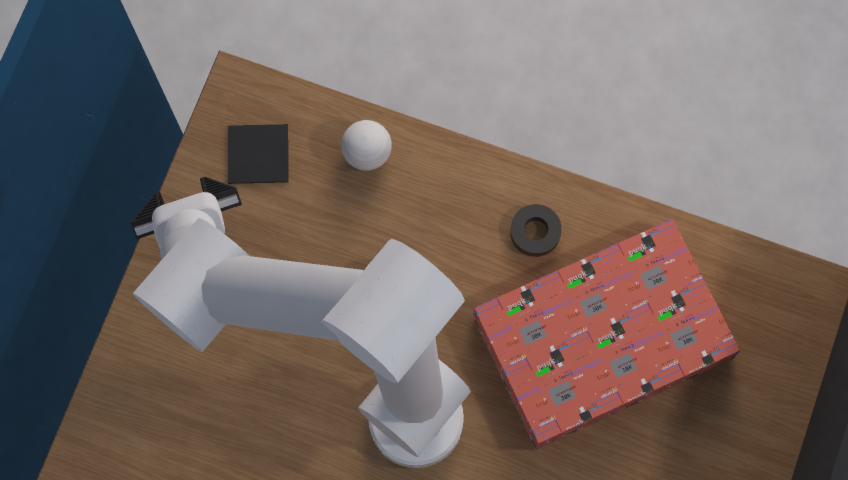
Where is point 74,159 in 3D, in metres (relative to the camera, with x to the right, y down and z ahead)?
(-0.483, -0.111, 2.319)

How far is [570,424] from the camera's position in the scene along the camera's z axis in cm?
209.8

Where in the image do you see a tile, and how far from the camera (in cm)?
(258, 154), 224.8 cm

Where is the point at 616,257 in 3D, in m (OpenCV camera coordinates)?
(0.247, 0.022, 2.153)

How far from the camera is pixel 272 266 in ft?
5.303

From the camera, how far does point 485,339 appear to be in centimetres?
216.1

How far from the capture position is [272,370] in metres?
2.178

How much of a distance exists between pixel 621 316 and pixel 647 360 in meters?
0.065

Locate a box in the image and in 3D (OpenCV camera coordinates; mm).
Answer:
[604,333], at (229, 119, 2127)

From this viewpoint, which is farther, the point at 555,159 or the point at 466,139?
the point at 555,159

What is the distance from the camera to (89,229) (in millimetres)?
2499

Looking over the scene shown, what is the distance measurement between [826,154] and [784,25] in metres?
0.263

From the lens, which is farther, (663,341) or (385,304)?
(663,341)

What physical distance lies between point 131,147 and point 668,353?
0.923 meters

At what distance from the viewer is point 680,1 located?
3170 millimetres

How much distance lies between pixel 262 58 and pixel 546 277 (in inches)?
46.02

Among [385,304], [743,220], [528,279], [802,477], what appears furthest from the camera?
[743,220]

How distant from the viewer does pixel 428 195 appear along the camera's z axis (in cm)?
223.7

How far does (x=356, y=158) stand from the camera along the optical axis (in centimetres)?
219.5
